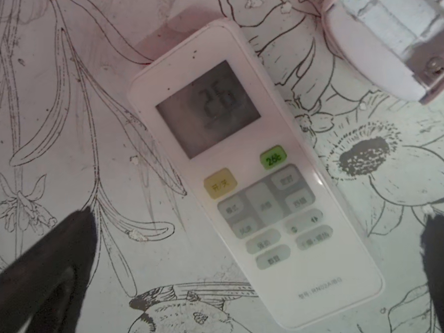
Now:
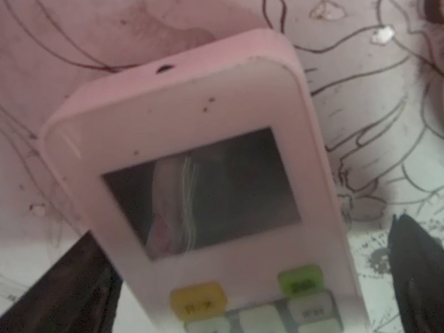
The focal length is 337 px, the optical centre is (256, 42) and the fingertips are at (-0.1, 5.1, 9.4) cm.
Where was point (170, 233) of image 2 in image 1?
[196, 139]
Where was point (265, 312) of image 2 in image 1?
[259, 187]
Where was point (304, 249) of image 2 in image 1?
[268, 135]
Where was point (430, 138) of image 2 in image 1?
[340, 62]
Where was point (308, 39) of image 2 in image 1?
[248, 20]
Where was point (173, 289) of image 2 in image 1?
[204, 178]
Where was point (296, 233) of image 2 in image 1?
[260, 124]
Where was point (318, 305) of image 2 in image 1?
[288, 174]
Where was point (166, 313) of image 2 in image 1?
[205, 196]
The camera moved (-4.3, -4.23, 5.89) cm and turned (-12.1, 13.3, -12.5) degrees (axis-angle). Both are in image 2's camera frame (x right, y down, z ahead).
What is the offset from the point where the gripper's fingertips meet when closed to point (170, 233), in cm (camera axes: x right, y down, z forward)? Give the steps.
In image 1: (196, 139)
Lens distortion: small
Without the rotation = (196, 139) rotated by (12.1, -13.3, 12.5) degrees = (101, 46)
Disparity in y = 46 - 233 = -187 px
Pixels from centre = 46 - 42 = 4 px
Depth = (focal length * move down - pixels from centre * move ahead) / disparity = (337 * (-4.23) - 4 * 5.89) / (-187) = (-1425.51 - 23.56) / (-187) = -1449.07 / (-187) = 7.7 cm
Right of the camera: about -2.0 cm
Down from the camera: about 4.1 cm
Offset = (right, down, depth) - fingertips = (-2.0, 4.1, 7.7) - (-0.1, 5.1, 9.4) = (-1.9, -1.0, -1.7) cm
If I closed now, would that point be between the fingertips? maybe
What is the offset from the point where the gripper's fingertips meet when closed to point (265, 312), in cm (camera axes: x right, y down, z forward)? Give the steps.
In image 1: (259, 187)
Lens distortion: small
Without the rotation = (259, 187) rotated by (12.1, -13.3, 12.5) degrees = (159, 101)
Disparity in y = 101 - 312 = -211 px
Pixels from centre = 101 - 42 = 59 px
Depth = (focal length * move down - pixels from centre * move ahead) / disparity = (337 * (-4.23) - 59 * 5.89) / (-211) = (-1425.51 - 347.51) / (-211) = -1773.02 / (-211) = 8.4 cm
Right of the camera: about 0.2 cm
Down from the camera: about 6.3 cm
Offset = (right, down, depth) - fingertips = (0.2, 6.3, 8.4) - (-0.1, 5.1, 9.4) = (0.3, 1.2, -1.0) cm
If I closed now, would that point be between the fingertips? yes
